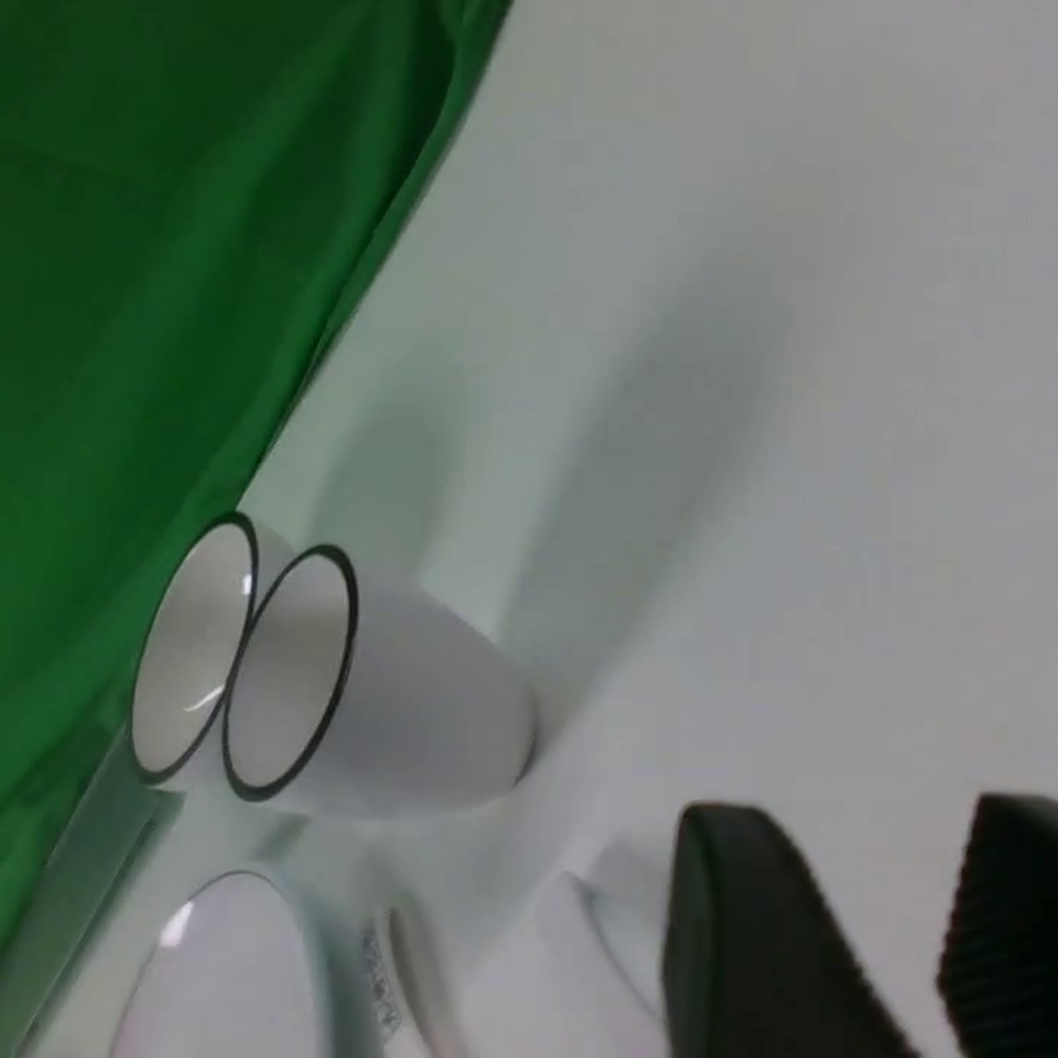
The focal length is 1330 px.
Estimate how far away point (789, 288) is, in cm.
37.2
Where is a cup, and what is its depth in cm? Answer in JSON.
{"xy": [379, 703], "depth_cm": 35.9}
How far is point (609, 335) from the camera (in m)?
0.45
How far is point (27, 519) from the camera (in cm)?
67.8
